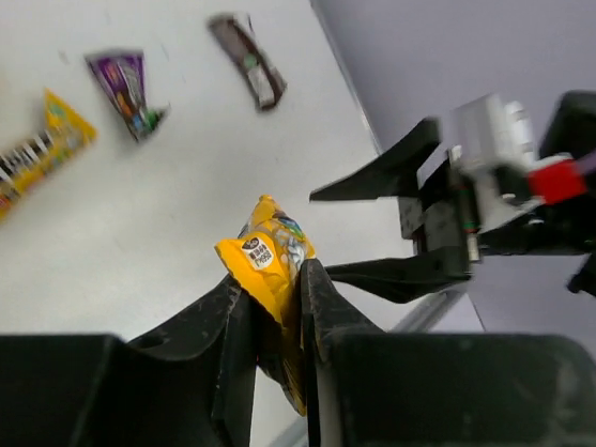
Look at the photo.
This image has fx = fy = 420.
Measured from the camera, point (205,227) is 0.487 m away.
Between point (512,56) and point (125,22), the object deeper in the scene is point (512,56).
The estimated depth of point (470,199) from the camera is 0.271 m.
